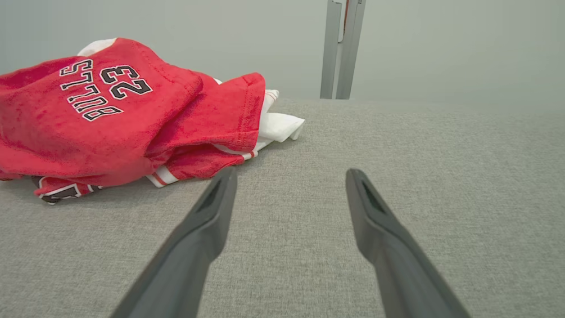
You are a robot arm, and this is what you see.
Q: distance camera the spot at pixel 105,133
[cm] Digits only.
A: 20.9
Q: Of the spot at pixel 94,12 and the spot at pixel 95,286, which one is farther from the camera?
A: spot at pixel 94,12
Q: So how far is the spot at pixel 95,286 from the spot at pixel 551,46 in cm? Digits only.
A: 96.5
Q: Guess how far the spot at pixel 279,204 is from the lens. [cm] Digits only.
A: 23.3
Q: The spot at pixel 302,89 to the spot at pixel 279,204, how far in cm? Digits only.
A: 53.5
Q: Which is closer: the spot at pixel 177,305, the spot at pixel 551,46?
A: spot at pixel 177,305
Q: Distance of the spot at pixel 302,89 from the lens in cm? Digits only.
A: 71.7
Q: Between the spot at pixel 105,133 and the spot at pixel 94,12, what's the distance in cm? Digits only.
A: 58.4
